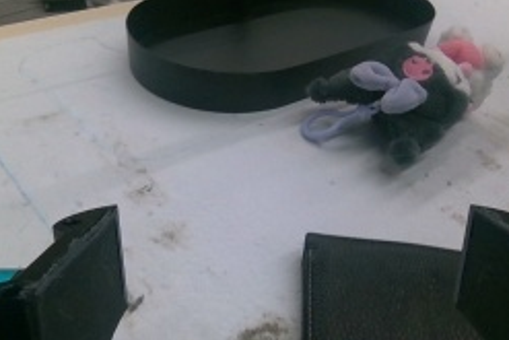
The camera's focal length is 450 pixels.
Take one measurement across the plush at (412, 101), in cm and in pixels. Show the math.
True size: about 14.3 cm
Edge pixels: (311, 141), (501, 67)
Size in pixels = sqrt((501 - 311)^2 + (141 - 67)^2) = 204 px
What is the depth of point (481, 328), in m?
0.10
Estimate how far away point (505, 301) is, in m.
0.09
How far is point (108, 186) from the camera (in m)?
0.25
